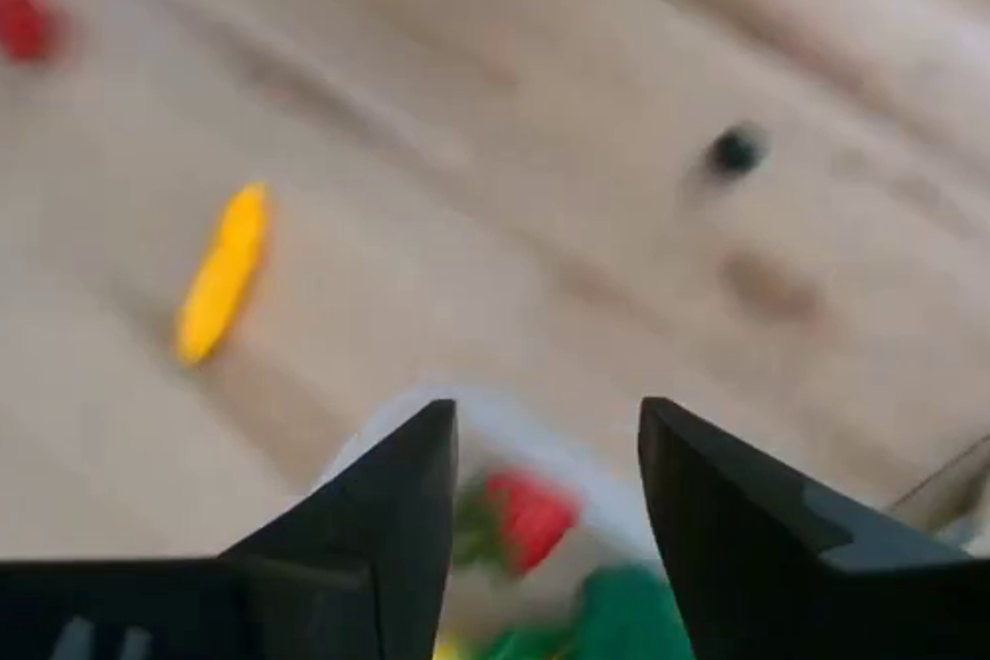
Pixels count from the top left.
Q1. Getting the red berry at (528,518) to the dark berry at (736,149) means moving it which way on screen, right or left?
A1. Right.

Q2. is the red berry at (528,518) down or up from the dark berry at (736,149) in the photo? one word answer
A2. Down.

